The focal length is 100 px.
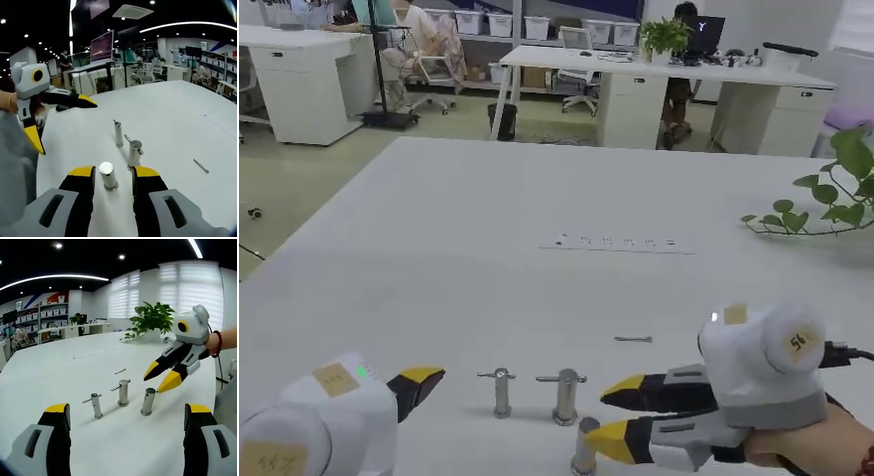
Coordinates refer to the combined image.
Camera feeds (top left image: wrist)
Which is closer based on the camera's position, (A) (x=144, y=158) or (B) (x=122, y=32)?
(A) (x=144, y=158)

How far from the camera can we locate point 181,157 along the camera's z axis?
19.1 centimetres

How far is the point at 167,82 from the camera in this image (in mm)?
747

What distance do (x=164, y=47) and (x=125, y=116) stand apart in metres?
6.550

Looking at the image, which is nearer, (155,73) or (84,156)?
(84,156)

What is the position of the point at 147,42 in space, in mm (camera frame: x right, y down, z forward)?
(1775, -4515, 4845)

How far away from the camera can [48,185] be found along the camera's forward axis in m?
0.144

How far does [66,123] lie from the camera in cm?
34.3

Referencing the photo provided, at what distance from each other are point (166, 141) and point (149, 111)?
0.521 ft

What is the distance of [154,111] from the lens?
0.370m

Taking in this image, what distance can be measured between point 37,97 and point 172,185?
0.321 meters

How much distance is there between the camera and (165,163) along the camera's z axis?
18.5 centimetres

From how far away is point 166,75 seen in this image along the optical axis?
10.861 feet

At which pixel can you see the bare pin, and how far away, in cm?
[108,178], 12.5 cm

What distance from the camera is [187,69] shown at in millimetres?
2831

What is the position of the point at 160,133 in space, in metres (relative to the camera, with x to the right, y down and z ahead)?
(0.115, 0.039, 0.267)

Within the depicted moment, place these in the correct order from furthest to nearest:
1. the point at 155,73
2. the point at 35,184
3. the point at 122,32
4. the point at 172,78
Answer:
the point at 155,73 → the point at 172,78 → the point at 122,32 → the point at 35,184

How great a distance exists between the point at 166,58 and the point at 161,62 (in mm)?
2100
